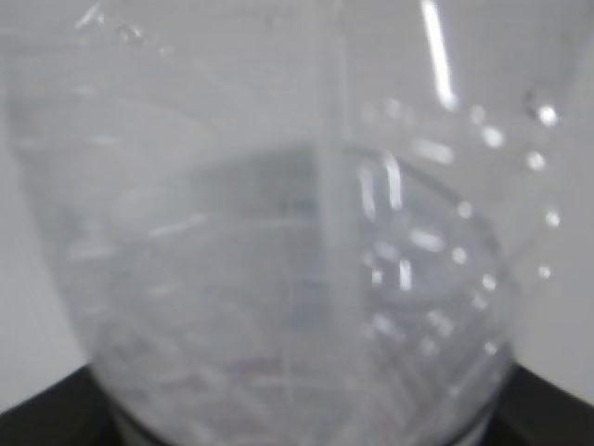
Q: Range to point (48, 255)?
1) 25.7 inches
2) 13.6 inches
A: 2
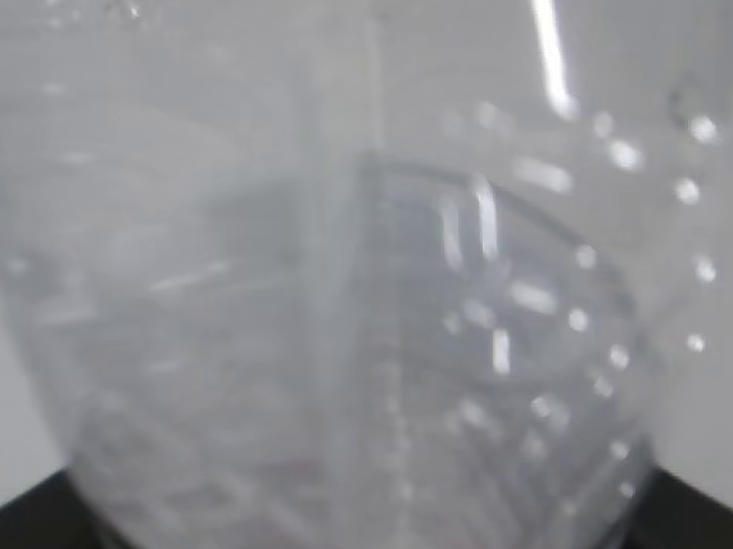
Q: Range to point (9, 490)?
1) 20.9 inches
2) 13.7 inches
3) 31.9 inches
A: 2
